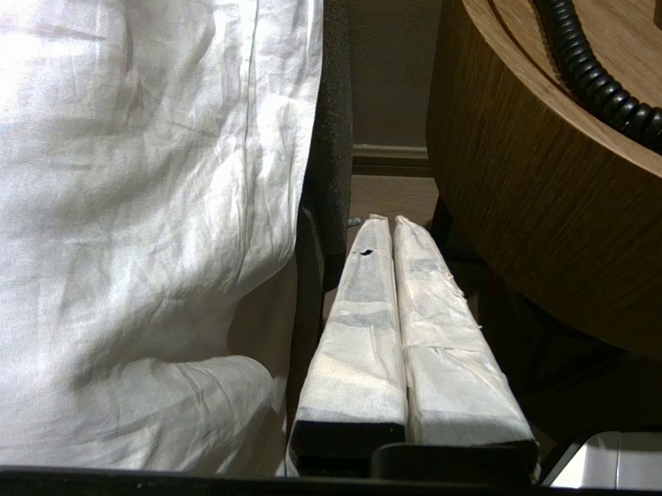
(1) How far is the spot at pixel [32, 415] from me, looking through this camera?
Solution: 14.5 centimetres
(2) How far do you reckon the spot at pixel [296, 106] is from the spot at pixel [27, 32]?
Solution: 11.9 centimetres
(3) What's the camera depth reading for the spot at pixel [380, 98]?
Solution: 84.2 centimetres
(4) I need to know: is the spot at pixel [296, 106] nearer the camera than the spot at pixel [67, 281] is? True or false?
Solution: false
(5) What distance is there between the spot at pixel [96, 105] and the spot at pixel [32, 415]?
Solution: 10.9 centimetres
